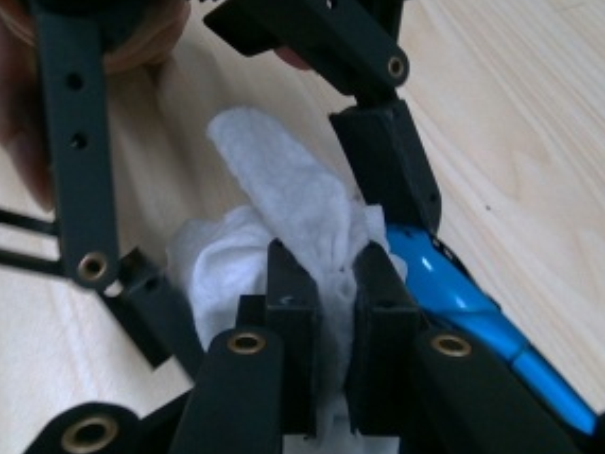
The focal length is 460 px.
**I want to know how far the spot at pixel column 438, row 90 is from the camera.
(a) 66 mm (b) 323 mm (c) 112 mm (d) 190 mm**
(d)

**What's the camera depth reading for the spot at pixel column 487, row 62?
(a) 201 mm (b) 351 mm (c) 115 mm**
(a)

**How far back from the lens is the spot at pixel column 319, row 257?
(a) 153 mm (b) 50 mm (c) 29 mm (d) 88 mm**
(d)

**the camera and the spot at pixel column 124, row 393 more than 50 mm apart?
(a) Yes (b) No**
(a)

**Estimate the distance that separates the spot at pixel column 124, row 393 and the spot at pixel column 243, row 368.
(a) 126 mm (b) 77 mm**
(b)

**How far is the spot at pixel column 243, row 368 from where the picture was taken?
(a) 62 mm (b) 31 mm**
(a)

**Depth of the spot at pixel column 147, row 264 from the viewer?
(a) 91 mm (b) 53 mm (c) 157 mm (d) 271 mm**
(a)

